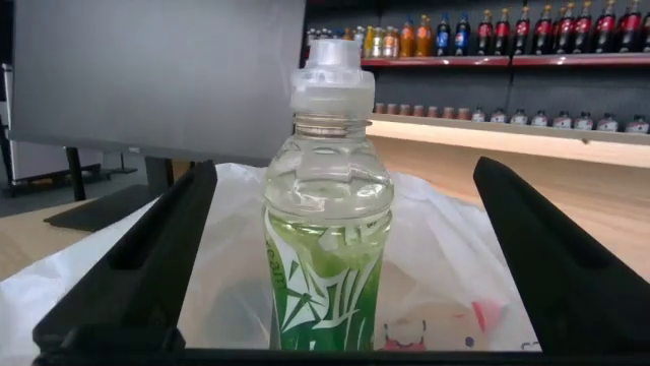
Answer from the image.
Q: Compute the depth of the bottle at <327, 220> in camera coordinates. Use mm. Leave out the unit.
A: 148
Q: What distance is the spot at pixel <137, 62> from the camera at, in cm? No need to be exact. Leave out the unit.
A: 50
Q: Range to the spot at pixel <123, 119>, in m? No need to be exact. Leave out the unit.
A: 0.52
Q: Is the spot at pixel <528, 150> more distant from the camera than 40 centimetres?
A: no
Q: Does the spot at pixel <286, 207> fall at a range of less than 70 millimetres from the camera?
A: no
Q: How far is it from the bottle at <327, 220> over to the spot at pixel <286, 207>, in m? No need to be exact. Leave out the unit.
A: 0.02
